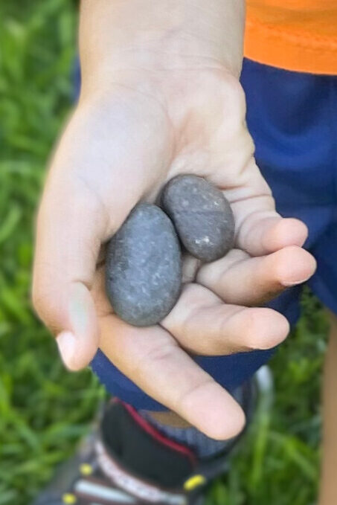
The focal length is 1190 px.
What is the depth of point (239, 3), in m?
0.444
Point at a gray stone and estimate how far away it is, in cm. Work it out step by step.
Pixel: (144, 267)
Edge pixels: (140, 325), (149, 204)
Span in the image = √((149 - 140)² + (325 - 204)²) = 121 px
Physical span ≈ 4.2 cm
Depth = focal length × physical span / span in the image = 1190 × 4.2 / 121 = 41.3 cm
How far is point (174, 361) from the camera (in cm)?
39.2
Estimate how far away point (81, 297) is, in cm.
36.9
